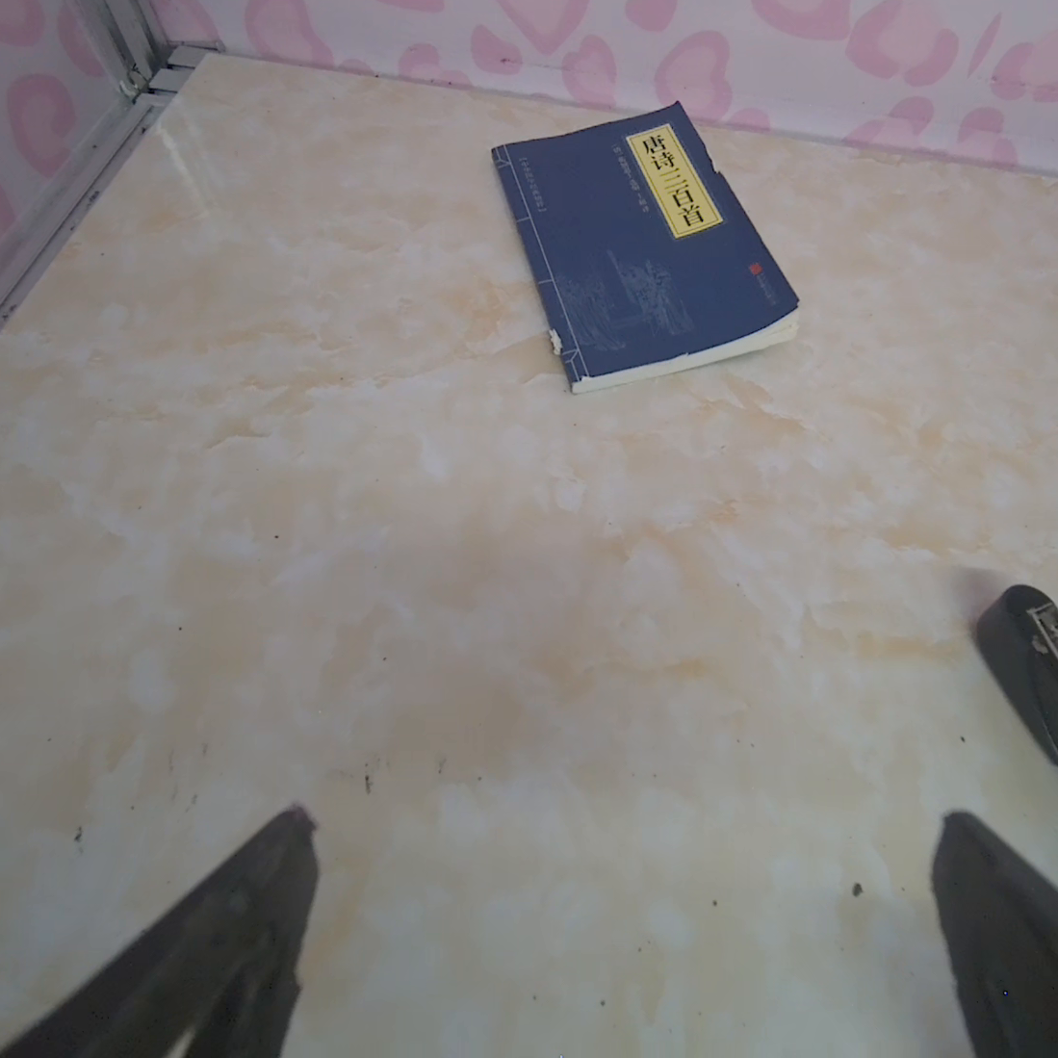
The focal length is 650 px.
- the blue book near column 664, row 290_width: 5.1in
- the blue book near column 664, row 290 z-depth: 14.2in
